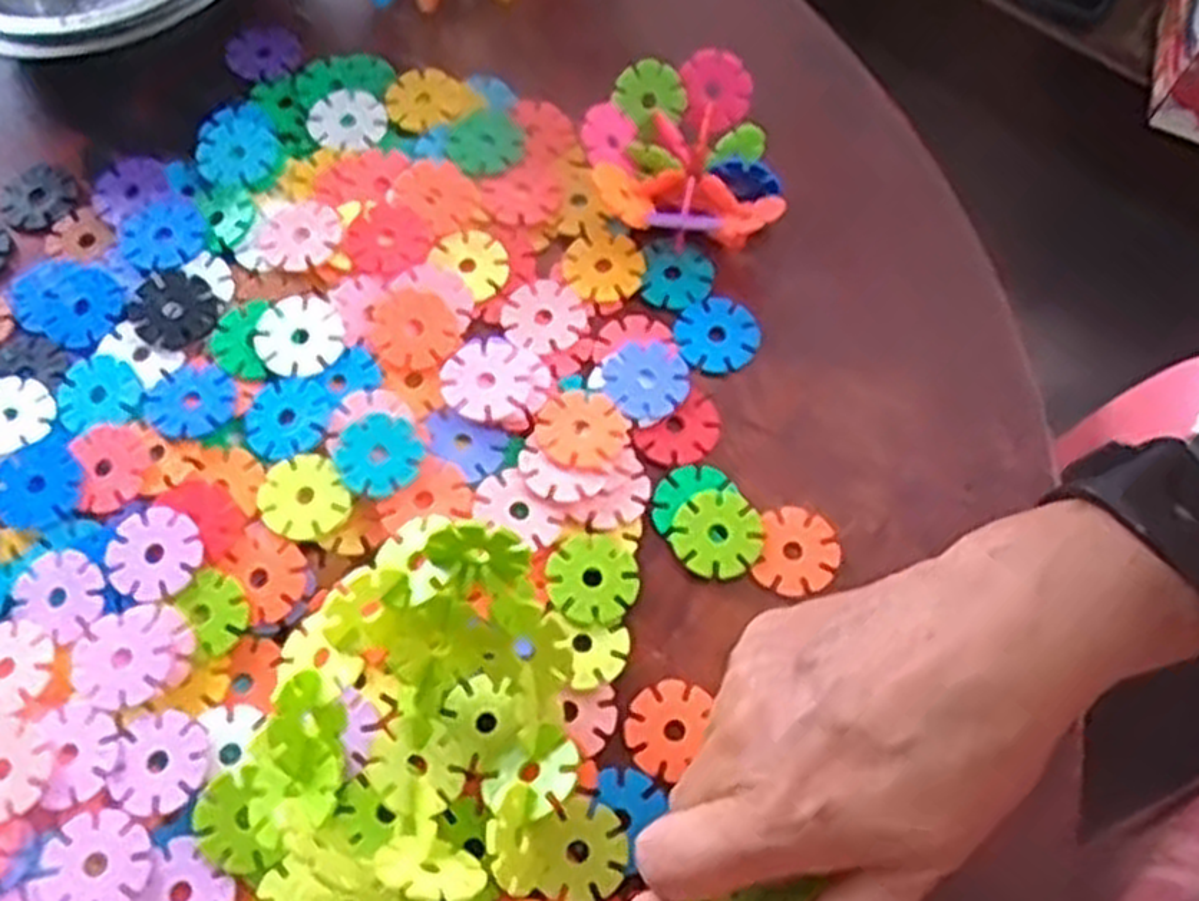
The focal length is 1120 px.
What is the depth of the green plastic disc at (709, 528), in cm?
39.1
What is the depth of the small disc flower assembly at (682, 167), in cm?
44.0
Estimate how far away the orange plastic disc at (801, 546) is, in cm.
38.9
